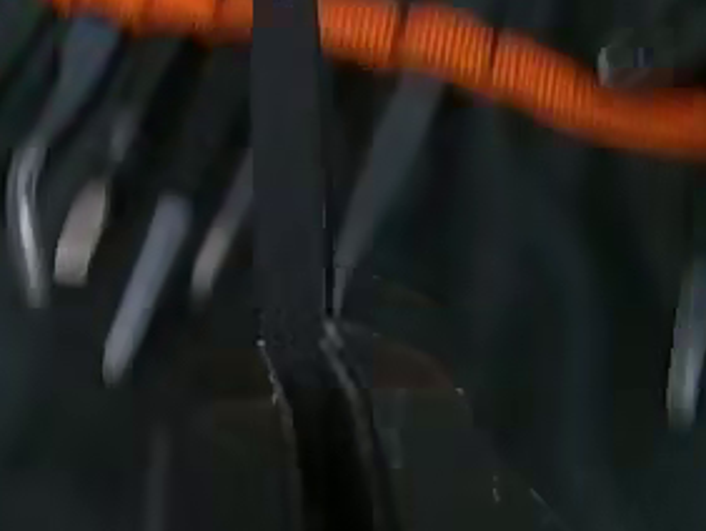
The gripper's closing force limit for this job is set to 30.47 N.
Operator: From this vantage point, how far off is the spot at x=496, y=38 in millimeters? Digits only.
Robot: 172
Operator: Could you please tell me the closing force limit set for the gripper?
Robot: The gripper's closing force limit is 30.47 N.
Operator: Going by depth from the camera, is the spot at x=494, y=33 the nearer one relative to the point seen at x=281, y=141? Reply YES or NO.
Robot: NO.
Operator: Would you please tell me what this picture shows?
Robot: It shows a blurry close-up of several slender, tool-like objects beneath a ribbed orange strip, with a dark vertical bar near the middle.
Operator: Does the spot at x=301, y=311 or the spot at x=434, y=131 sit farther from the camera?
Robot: spot at x=434, y=131
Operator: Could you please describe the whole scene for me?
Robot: This is a dark, blurry close-up with a ribbed orange strip running across the top. Several slender tools or rods, some with pale or metallic-looking ends, slant down below it. A broad dark vertical bar stands near the middle, in front of a mostly black background.
